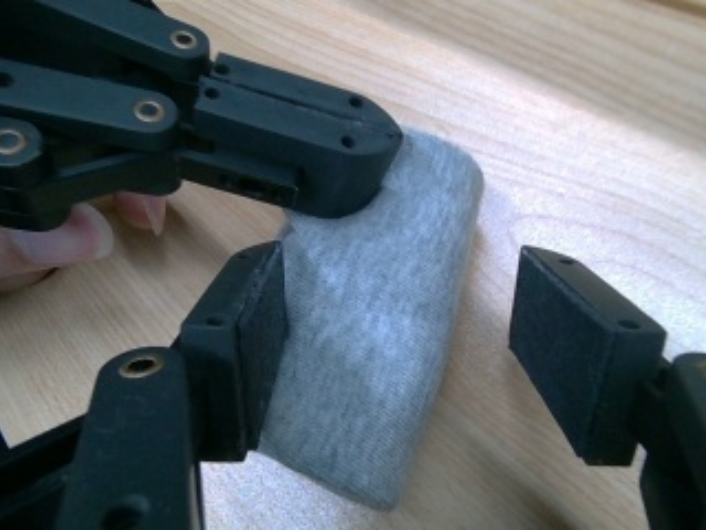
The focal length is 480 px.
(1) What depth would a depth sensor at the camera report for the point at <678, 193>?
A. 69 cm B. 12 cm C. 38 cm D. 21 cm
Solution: B
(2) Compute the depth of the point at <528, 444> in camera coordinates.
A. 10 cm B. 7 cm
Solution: A
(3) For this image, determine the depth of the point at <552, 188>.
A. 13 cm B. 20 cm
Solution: A
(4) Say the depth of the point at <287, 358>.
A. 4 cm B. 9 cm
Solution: B
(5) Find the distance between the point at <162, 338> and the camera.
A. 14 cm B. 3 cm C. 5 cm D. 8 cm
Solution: A
